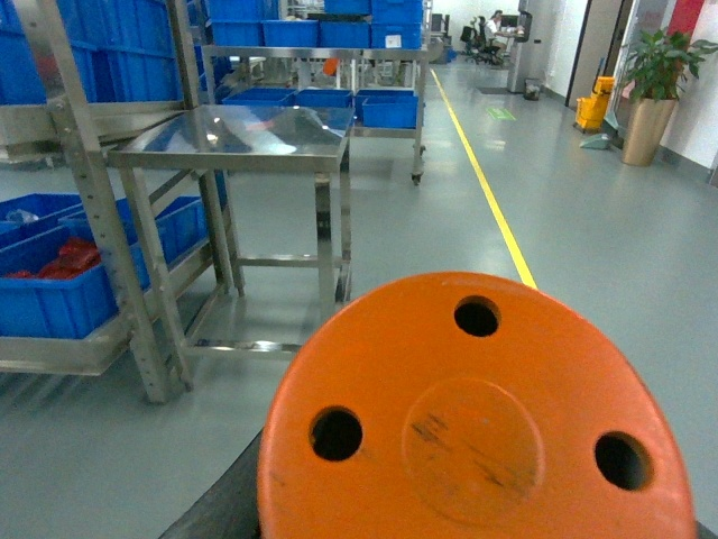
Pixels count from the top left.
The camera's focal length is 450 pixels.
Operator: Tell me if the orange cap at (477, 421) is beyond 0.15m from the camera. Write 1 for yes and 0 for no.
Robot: 0
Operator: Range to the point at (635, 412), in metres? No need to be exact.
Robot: Around 0.07m
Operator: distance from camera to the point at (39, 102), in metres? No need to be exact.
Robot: Around 1.02m
